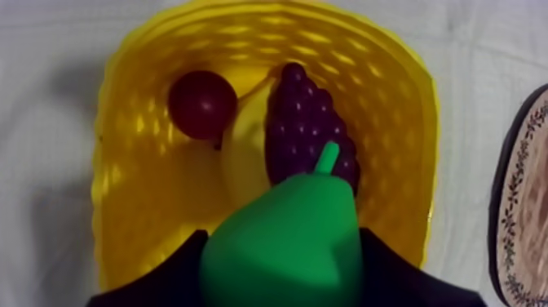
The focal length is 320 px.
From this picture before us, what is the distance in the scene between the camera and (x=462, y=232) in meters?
0.28

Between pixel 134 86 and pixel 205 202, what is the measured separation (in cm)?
12.1

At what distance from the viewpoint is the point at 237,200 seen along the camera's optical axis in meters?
0.24

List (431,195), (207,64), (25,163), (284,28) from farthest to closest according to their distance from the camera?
(25,163), (207,64), (284,28), (431,195)

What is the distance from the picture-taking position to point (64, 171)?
0.862ft

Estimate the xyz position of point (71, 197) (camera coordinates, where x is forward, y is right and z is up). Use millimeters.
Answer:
(265, -201, -40)

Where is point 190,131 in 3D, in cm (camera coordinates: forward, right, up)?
(23.3, -6.3, 1.9)

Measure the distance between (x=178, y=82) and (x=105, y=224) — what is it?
0.12 metres

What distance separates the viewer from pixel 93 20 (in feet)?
0.84

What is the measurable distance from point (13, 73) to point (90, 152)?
0.15m

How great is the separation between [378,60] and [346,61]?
0.03 m

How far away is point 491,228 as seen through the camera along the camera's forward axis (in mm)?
287

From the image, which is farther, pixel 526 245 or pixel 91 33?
pixel 526 245

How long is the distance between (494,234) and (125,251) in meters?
0.36

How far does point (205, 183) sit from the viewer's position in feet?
0.87

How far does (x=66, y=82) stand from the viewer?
0.26m

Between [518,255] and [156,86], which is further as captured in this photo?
[518,255]

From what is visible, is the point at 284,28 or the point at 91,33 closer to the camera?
the point at 284,28

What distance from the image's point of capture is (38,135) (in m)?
0.26

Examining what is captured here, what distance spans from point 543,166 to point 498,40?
163 millimetres

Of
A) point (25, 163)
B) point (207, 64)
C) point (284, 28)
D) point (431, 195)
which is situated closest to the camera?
point (431, 195)

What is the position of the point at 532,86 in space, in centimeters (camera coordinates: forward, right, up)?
(28.0, 31.3, 8.5)

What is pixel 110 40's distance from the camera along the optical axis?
25.8 cm
